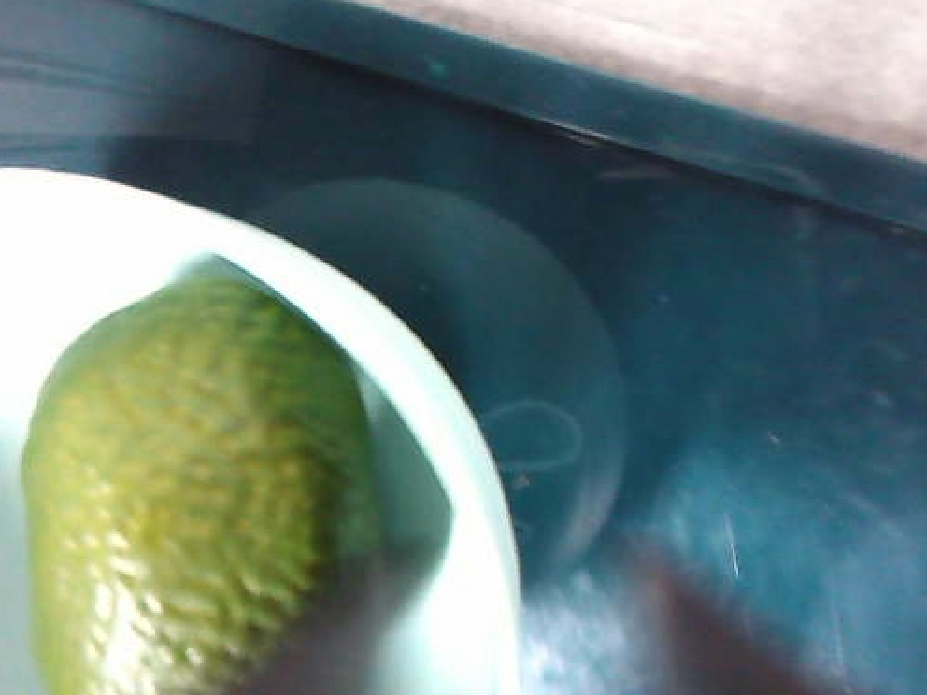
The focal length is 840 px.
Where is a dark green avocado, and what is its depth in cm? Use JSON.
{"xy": [191, 505], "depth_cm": 11.0}
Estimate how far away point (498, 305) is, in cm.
14.5
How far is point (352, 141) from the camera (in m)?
0.145
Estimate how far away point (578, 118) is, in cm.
13.3
